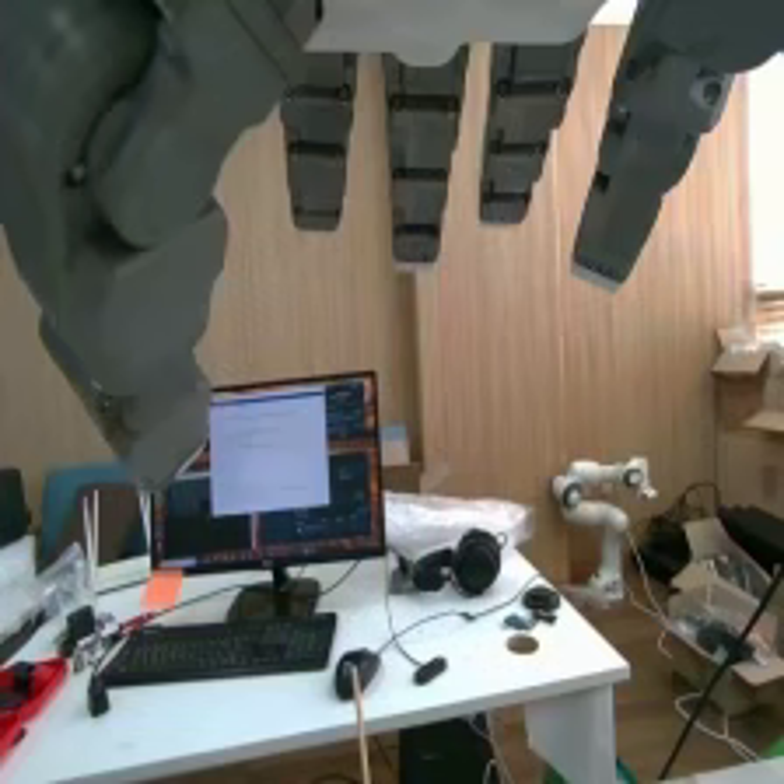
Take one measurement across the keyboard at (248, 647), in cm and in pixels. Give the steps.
Actual size ~ 43.8 cm
Endpoints: (112, 659), (332, 641)
Size in the image = sqrt((332 - 112)**2 + (659 - 641)**2) = 221 px
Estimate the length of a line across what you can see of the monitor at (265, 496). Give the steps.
Actual size ~ 51.9 cm
Endpoints: (156, 503), (379, 490)
Size in the image = sqrt((379 - 156)**2 + (503 - 490)**2) = 223 px
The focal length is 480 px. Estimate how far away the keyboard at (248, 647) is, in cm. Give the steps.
Depth = focal length * actual size / size in the image = 480 * 43.8 / 221 = 95.1 cm
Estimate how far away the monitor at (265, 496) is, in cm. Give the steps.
Depth = focal length * actual size / size in the image = 480 * 51.9 / 223 = 111.7 cm
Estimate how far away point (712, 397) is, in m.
3.00
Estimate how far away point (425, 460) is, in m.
2.63
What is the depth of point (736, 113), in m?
3.04
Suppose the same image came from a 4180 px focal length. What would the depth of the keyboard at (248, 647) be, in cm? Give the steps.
Depth = focal length * actual size / size in the image = 4180 * 43.8 / 221 = 828.4 cm
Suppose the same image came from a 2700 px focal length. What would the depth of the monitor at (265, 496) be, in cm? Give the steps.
Depth = focal length * actual size / size in the image = 2700 * 51.9 / 223 = 628.4 cm
